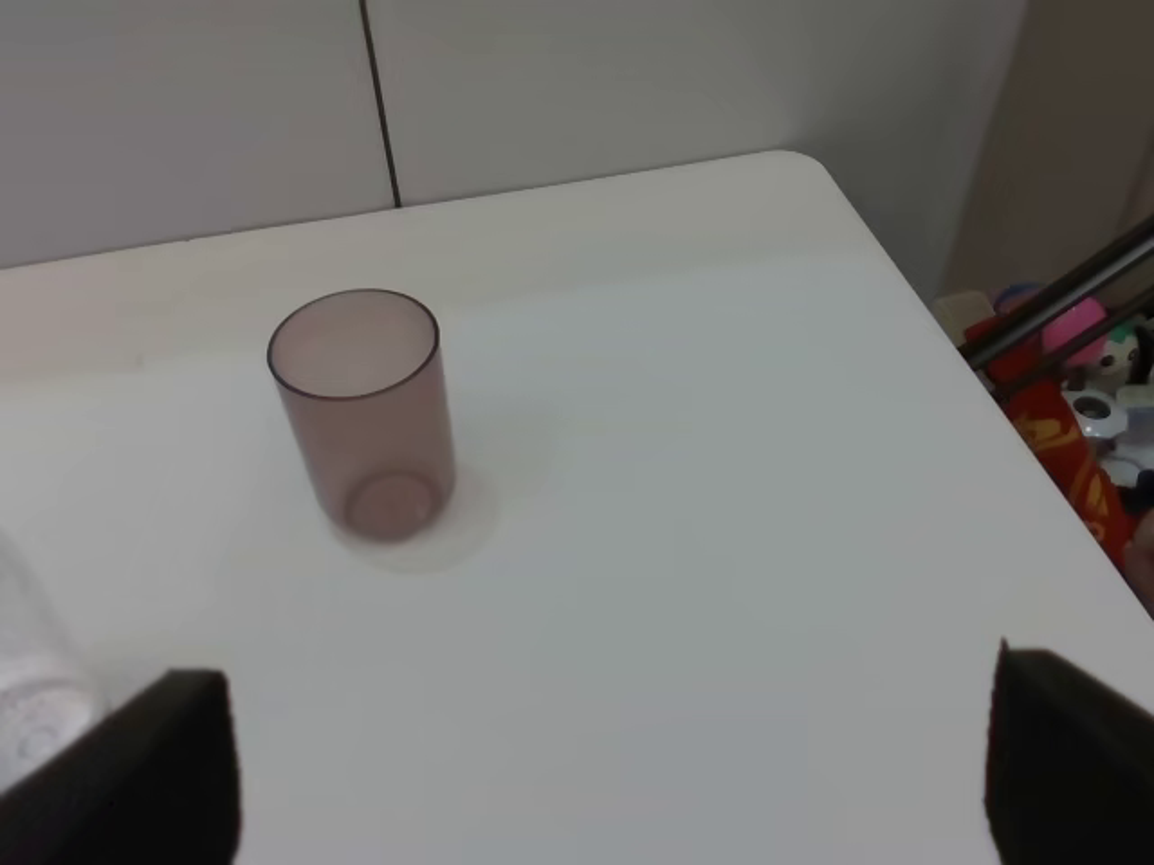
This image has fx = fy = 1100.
What width must the gripper clear to close on the pinkish-mauve cup @ x=365, y=415? Use metres.
Answer: 0.063
What does the pinkish-mauve cup @ x=365, y=415 measure lengthwise? Use metres.
Answer: 0.110
